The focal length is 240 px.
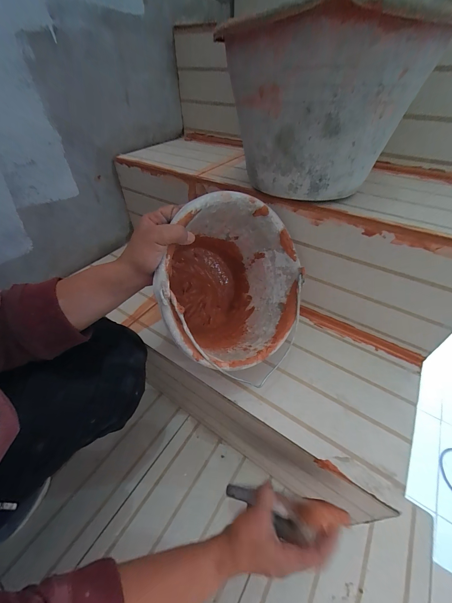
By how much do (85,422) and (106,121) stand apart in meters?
0.617

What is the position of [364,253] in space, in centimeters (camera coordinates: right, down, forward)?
(21.9, -7.6, 38.5)

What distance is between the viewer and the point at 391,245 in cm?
35.9

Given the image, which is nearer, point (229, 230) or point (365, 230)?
point (365, 230)

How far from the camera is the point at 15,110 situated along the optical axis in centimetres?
41.6

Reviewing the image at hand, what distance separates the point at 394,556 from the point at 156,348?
54.4 cm

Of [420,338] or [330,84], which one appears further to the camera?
[420,338]

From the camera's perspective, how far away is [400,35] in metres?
0.248

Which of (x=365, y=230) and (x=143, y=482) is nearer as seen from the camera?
(x=365, y=230)

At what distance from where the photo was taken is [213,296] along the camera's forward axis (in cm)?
49.7

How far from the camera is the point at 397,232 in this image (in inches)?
13.63

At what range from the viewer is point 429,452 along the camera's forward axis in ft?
4.217

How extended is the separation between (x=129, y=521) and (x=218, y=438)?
0.703 feet

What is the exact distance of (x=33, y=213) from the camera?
50.2 cm

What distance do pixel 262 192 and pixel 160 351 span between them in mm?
335

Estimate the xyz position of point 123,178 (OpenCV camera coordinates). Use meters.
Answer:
(-0.251, -0.302, 0.597)

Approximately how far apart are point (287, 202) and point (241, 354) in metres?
0.256

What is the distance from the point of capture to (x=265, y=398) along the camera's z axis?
39.3 centimetres

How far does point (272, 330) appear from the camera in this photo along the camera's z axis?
15.94 inches

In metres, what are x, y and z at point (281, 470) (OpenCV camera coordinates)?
(0.100, 0.303, 0.438)

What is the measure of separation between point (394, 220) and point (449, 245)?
0.243 feet

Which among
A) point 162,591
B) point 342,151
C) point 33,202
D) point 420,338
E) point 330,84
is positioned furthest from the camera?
point 33,202

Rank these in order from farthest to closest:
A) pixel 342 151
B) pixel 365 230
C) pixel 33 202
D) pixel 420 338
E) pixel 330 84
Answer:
pixel 33 202 > pixel 420 338 > pixel 365 230 > pixel 342 151 > pixel 330 84
